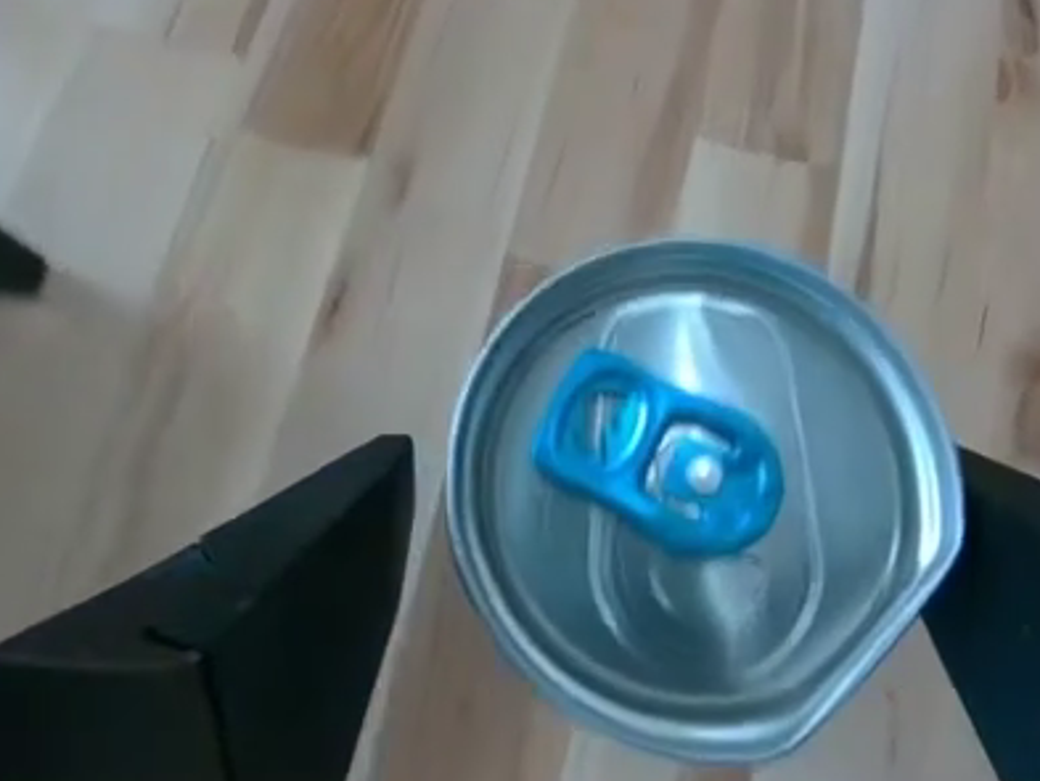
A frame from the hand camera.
In camera coordinates, the canned beverage at (707, 501) has a depth of 89 mm.
Width-wise, the canned beverage at (707, 501) comes in at 50 mm.
